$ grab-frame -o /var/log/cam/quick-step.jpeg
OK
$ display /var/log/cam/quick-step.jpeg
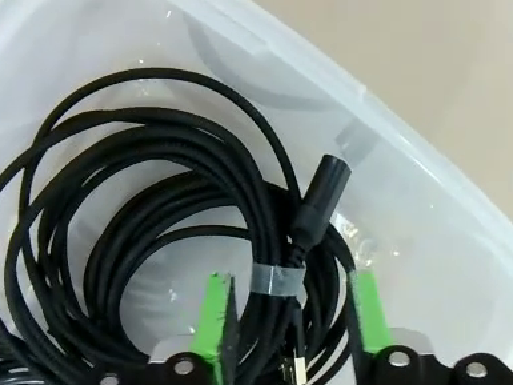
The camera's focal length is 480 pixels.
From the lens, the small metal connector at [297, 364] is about 0.21m away.
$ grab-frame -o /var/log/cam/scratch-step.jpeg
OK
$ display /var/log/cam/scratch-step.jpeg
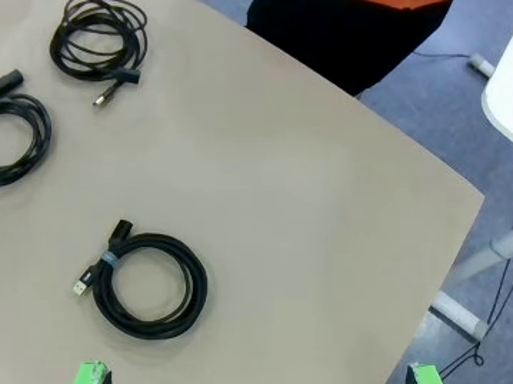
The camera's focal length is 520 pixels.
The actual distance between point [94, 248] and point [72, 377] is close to 0.15m.
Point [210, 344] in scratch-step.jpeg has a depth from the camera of 0.54m.
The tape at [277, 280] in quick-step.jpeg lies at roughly 0.18m from the camera.
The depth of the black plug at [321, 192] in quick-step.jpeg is 0.18m.
